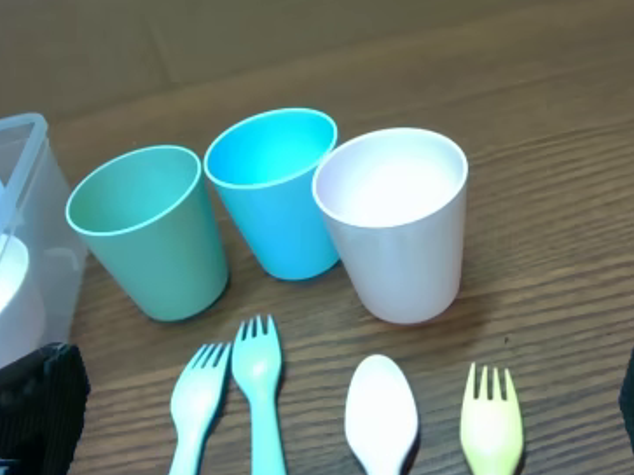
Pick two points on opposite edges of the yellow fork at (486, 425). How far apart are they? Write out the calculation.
True size ~ 2.5 cm
Edges: (461, 425), (521, 425)
Size in the image = 521 - 461 = 60 px
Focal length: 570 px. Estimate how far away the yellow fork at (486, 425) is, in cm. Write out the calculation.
Distance from the camera = focal length * true size / size in the image = 570 * 2.5 / 60 = 23.8 cm
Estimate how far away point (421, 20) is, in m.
0.619
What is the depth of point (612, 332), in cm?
27.6
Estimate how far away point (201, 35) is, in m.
0.588
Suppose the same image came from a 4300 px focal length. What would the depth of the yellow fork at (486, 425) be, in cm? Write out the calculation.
Distance from the camera = focal length * true size / size in the image = 4300 * 2.5 / 60 = 179.2 cm
